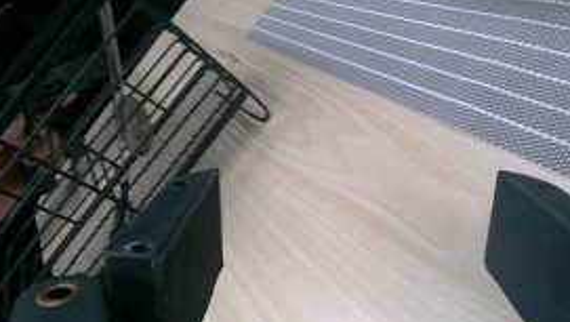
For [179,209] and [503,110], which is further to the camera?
[503,110]

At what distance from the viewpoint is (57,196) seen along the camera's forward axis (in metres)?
0.503

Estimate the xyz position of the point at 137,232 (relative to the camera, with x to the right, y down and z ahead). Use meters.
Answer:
(-0.024, 0.012, 0.076)

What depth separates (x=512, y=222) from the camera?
3.64 inches

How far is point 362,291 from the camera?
0.204 m

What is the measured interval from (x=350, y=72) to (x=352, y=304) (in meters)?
0.145

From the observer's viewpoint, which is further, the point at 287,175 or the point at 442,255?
the point at 287,175

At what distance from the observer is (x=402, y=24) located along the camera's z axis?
0.274 m

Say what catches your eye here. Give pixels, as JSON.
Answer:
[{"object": "caddy", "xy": [66, 135]}]

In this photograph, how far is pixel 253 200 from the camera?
287 millimetres

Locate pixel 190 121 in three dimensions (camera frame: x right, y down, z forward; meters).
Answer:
(-0.080, -0.034, 0.397)

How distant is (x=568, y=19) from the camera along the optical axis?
20.0 centimetres

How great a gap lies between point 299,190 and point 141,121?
0.144m

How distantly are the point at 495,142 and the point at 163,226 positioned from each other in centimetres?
16.4

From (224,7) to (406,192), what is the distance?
13.04 inches

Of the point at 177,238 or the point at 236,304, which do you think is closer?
the point at 177,238

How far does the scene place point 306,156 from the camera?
27.4 centimetres

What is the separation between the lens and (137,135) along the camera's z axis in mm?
332
